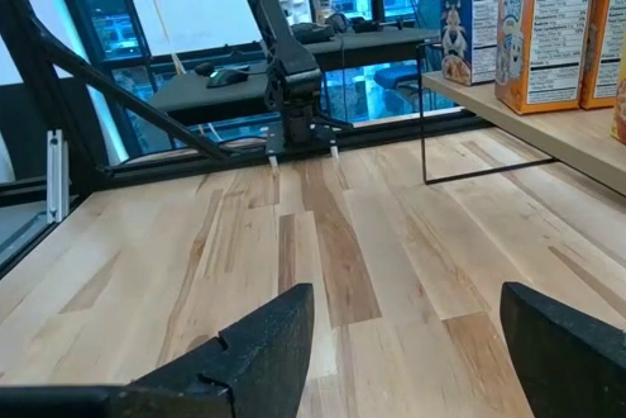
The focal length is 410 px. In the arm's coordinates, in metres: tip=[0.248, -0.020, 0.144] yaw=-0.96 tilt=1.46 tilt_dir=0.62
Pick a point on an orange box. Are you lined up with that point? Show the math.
Orange box: pixel (597, 52)
Where the gripper would land if it went straight down: below the image
Error right in the image ~ 0.142 m
Error up in the image ~ 0.203 m
Image right, in the arm's axes = (cos(yaw), sin(yaw)) = (cos(-0.96), sin(-0.96)) = (0.574, -0.819)
Image up, in the arm's axes = (-sin(yaw), cos(yaw)) = (0.819, 0.574)
Move = error right * image right + error up * image up = 0.142 * (0.574, -0.819) + 0.203 * (0.819, 0.574) = (0.248, 0.000) m
Goal = tip + move = (0.248, -0.020) + (0.248, 0.000) = (0.496, -0.020) m
Distance to move = sqrt(0.248**2 + 0.000**2) = 0.248 m
Lined up (within 0.02 m)? 0.248 >= 0.02, so no
